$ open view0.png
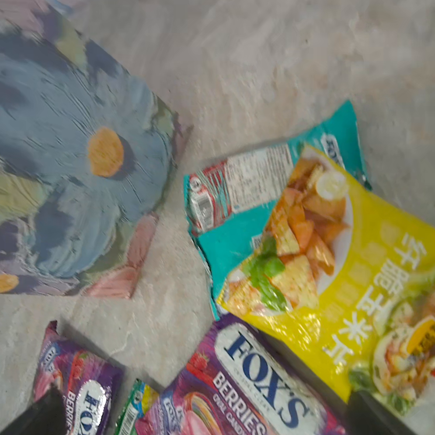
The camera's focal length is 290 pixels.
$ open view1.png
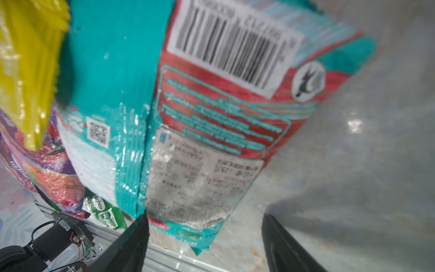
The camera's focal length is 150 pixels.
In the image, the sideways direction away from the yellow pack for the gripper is right.
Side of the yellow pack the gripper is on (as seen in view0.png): left
